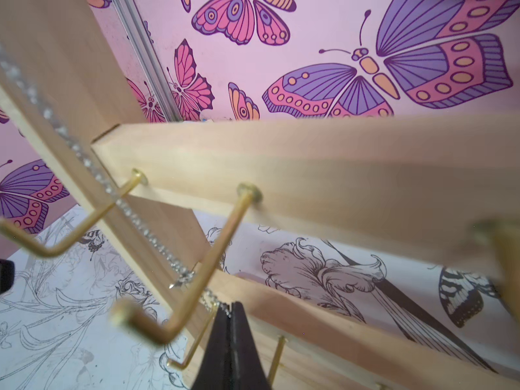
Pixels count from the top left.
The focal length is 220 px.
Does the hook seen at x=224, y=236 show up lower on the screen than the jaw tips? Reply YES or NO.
NO
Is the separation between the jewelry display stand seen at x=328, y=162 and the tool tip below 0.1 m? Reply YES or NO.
YES
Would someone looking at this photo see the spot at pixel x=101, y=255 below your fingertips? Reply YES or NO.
NO
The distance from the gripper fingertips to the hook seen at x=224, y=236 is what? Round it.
7 cm
